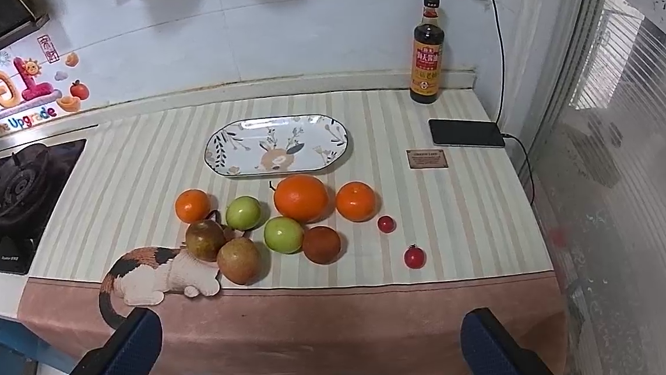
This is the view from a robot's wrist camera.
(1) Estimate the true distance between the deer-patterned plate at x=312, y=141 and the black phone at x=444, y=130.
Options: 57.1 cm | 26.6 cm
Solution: 26.6 cm
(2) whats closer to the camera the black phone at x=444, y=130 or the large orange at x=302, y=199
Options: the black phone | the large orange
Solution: the large orange
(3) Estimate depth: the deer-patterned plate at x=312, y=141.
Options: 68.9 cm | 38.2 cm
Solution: 68.9 cm
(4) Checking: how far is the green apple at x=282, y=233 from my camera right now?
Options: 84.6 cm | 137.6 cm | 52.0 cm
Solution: 52.0 cm
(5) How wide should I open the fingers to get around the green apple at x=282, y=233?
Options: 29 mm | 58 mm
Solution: 58 mm
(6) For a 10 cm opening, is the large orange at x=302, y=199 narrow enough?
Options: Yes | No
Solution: Yes
